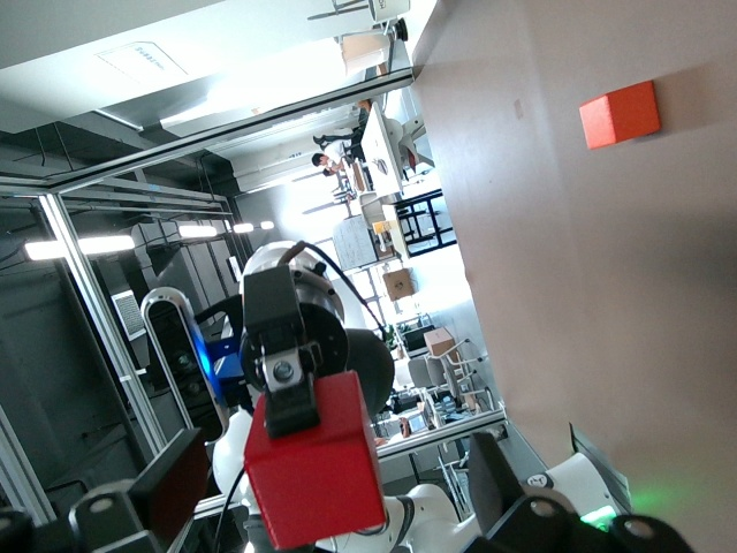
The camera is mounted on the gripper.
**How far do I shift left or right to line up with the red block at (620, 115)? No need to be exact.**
26 centimeters right

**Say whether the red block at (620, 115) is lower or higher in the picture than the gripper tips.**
Higher

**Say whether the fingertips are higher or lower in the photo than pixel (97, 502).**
Higher

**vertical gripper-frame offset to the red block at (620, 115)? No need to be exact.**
19 centimeters up

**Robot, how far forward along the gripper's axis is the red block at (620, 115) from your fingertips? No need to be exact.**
About 29 centimeters

